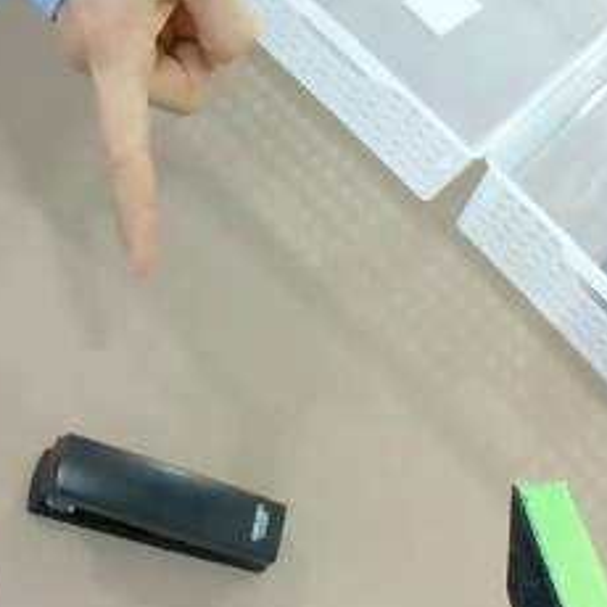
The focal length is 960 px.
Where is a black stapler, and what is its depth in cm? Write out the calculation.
Pixel: (159, 502)
Edges: (34, 468), (281, 535)
Size in the image = √((281 − 34)² + (535 − 468)²) = 256 px
Real size ≈ 11.7 cm
Distance = focal length × real size ÷ size in the image = 960 × 11.7 ÷ 256 = 43.9 cm
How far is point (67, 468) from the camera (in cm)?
40.4
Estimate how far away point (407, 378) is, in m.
0.508
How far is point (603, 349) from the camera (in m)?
0.505
